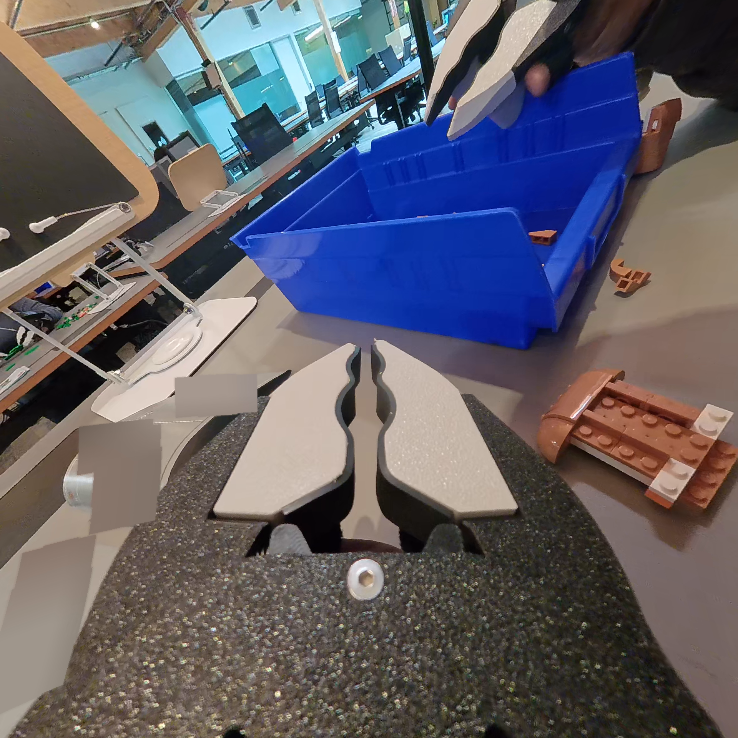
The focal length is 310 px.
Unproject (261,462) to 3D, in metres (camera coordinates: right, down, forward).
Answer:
(-0.026, 0.022, 0.074)

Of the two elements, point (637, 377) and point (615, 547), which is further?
point (637, 377)

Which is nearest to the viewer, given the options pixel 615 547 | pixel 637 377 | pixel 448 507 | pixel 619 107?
pixel 448 507

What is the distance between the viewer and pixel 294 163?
2040 mm

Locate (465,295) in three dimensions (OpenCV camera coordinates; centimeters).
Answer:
(6.1, -4.6, 19.4)

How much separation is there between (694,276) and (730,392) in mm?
93

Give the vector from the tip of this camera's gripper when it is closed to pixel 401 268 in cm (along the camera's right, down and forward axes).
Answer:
(2.3, -5.8, 6.4)

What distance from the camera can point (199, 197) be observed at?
1.740 m

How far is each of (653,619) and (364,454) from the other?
0.144 metres

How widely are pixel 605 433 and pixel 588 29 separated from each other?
0.302 metres

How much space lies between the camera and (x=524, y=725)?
0.037 meters

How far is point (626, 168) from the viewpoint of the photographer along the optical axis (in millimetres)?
225

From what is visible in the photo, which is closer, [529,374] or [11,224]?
[529,374]

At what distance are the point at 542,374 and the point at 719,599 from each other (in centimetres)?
11.6

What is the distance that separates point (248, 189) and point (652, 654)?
2322 mm

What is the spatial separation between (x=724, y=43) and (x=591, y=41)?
0.364 ft

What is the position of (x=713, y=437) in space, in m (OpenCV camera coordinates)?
(0.139, 0.028, 0.125)

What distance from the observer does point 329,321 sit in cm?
33.2

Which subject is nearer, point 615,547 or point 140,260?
point 615,547

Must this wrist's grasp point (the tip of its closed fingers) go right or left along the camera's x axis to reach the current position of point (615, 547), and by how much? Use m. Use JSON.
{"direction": "right", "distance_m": 0.101}

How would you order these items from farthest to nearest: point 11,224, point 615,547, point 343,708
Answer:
point 11,224 > point 615,547 > point 343,708

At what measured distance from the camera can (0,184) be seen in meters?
0.328

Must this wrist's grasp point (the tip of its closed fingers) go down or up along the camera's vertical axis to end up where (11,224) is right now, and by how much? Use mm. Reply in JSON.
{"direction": "up", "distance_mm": 145}

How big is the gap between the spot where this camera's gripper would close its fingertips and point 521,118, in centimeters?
27.9

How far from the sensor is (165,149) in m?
2.116

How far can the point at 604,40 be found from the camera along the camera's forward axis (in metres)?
0.241

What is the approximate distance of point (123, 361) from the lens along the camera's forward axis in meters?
1.533
